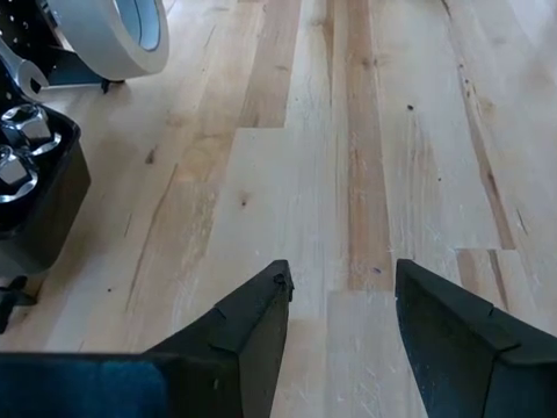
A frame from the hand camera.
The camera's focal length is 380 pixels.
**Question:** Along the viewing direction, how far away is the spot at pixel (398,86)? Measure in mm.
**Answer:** 368

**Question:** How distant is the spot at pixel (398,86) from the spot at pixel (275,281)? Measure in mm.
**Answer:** 336

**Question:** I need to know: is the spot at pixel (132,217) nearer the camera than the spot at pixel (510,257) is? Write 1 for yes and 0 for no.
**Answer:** 0

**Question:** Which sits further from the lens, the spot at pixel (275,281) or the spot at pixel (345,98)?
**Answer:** spot at pixel (345,98)

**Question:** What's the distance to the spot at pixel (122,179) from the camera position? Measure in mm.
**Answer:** 330

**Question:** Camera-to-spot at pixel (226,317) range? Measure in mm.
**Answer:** 71

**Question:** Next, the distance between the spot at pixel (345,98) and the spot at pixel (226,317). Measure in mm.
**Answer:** 330

